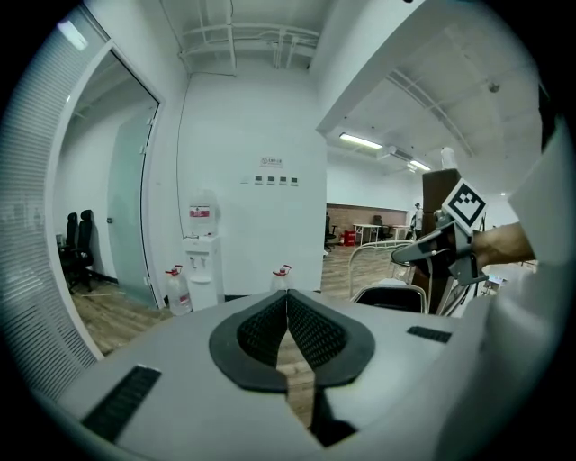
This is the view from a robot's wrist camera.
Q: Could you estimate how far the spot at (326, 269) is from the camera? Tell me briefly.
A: 2.47 m or so.
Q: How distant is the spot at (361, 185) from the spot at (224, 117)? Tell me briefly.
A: I get 4.29 m.
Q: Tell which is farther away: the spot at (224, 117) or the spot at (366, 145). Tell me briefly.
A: The spot at (366, 145) is farther.
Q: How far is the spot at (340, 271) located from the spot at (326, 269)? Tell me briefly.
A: Roughly 0.27 m in a straight line.
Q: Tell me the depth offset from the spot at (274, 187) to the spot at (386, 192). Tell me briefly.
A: 2.95 m more distance.
